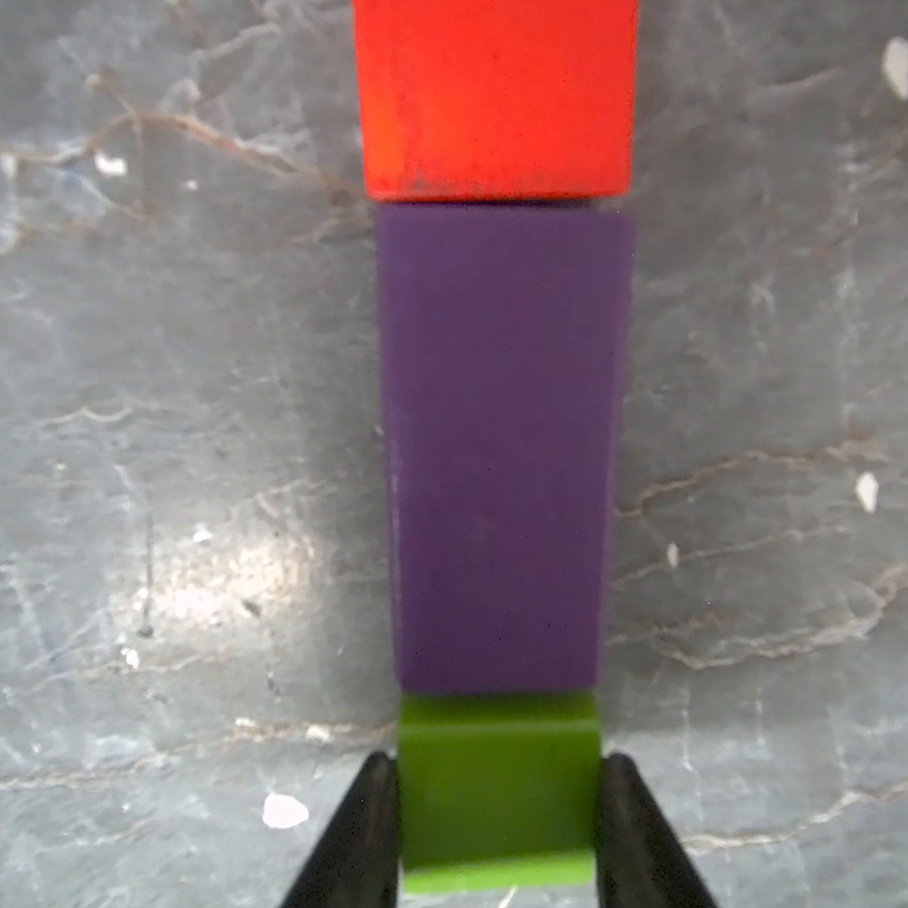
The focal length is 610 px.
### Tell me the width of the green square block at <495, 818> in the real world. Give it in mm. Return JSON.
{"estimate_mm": 28}

